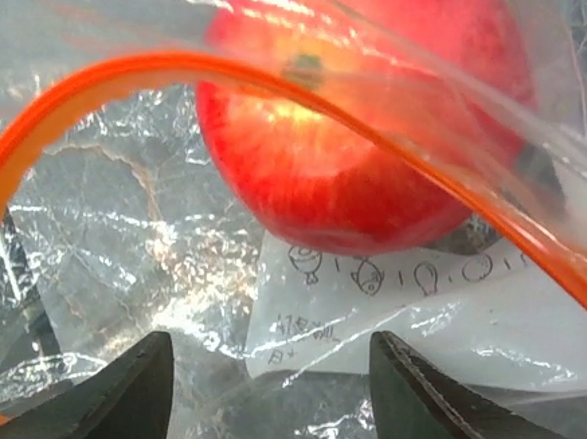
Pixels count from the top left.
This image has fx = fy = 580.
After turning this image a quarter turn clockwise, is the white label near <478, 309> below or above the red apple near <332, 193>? below
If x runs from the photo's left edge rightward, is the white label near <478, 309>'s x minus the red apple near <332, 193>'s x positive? yes
